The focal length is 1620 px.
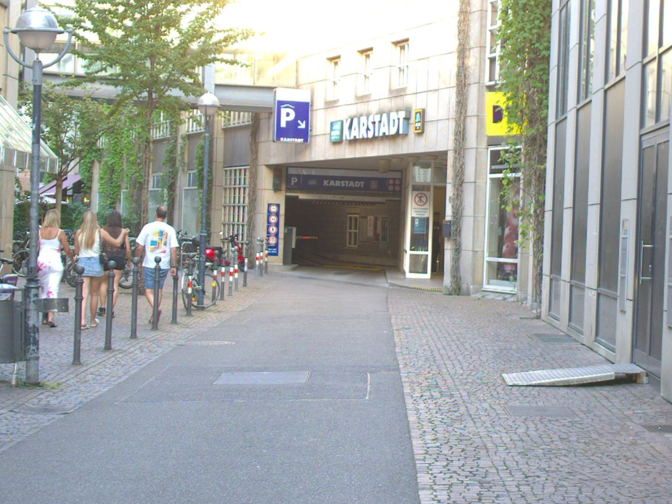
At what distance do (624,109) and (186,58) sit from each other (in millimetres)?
17561

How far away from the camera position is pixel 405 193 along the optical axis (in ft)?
166

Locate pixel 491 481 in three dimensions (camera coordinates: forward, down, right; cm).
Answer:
(965, 135, 93)

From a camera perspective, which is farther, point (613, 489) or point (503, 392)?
point (503, 392)

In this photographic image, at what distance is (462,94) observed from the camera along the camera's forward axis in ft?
122

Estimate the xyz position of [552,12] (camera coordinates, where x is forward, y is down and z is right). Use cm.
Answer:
(2653, -390, 354)

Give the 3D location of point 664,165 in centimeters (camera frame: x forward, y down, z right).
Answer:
(1570, -83, 318)

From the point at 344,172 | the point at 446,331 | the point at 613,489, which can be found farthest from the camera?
the point at 344,172

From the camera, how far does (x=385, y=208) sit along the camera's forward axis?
181 ft

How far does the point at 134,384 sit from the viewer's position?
1580cm

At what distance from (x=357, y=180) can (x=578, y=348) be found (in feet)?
102

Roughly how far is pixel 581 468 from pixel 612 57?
10573 mm

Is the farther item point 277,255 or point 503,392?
point 277,255

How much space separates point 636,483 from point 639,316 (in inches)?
276

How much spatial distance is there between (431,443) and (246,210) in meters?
43.6

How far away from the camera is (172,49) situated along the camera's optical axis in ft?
108

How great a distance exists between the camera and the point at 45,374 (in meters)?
15.3

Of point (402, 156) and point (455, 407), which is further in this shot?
point (402, 156)

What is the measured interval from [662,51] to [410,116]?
23581 mm

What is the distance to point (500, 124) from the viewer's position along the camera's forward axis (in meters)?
35.6

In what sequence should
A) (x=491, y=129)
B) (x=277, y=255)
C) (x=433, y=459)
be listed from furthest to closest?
(x=277, y=255) → (x=491, y=129) → (x=433, y=459)

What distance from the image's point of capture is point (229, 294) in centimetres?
3170

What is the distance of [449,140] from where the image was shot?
37630 millimetres
